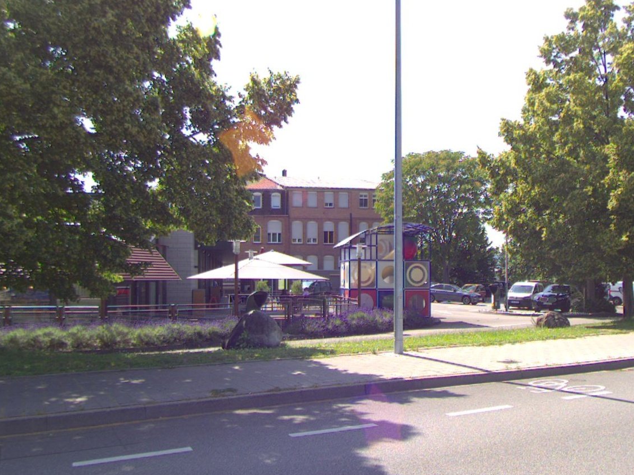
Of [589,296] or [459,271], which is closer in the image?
[589,296]

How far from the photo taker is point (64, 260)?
11.2 metres

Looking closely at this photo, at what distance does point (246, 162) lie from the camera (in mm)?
10300

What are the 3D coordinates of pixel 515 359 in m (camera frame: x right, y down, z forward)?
(3.47, 2.05, 9.47)

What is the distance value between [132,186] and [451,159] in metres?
49.9

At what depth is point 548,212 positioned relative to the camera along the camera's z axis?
61.4 ft

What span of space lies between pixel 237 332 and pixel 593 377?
6584 millimetres

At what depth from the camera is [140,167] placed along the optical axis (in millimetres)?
10907

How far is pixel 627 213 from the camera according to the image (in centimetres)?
1781

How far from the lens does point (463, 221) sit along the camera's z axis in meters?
54.1

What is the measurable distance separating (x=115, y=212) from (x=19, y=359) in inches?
103

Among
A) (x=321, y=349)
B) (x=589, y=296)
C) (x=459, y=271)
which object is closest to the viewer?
(x=321, y=349)

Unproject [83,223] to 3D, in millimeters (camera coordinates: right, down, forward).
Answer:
(-4625, -255, 11211)

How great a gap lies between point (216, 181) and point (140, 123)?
10.4 feet

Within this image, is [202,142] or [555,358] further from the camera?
[202,142]

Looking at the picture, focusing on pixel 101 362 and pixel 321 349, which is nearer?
pixel 101 362

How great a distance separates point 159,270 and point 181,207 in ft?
39.7

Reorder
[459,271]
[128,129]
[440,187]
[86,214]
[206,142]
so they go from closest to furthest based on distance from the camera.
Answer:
[128,129] < [86,214] < [206,142] < [440,187] < [459,271]

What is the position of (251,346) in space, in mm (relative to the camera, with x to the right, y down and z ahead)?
(-1237, 2000, 10526)

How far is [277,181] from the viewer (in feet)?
238

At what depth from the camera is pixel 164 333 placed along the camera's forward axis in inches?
638

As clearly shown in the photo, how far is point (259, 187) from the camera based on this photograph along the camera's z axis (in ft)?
235

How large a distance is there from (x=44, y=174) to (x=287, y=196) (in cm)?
6215
